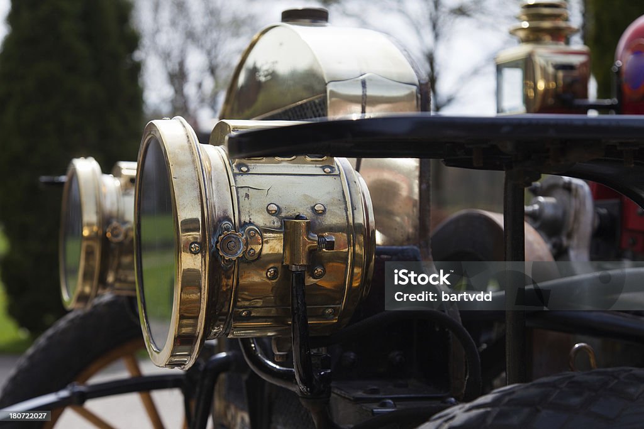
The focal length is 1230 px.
**Which is nearer in depth, the brass lamp rim @ (184, 238) or the tank filler cap @ (305, 16)?**
The brass lamp rim

**Where along the depth axis is the drum-shaped metal part @ (243, 241), counting from the camera? Roughly is fine.**
1.2 m

**The drum-shaped metal part @ (243, 241): how wide? Roughly is fine.**
0.2 m

**Estimate the distance from the camera to the round lens @ (156, 244). Roughly is fine.**
1.4 m

**Give me a length estimate for the brass lantern @ (96, 232). Roughly is fine.**
0.2 m

